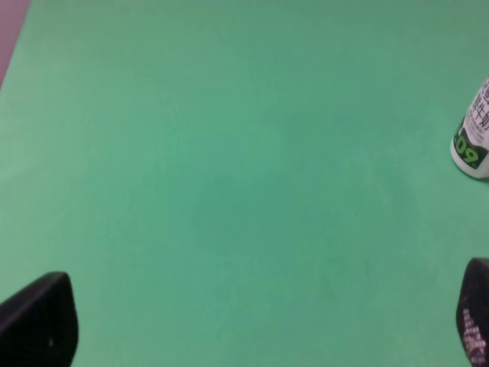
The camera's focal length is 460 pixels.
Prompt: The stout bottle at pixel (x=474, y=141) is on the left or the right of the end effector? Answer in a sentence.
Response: The stout bottle at pixel (x=474, y=141) is positioned to the gripper's right.

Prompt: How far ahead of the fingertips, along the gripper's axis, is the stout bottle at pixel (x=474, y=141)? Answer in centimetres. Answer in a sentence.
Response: In the pointing direction, the distance still to close between the jaws and the stout bottle at pixel (x=474, y=141) is 25.5 cm.

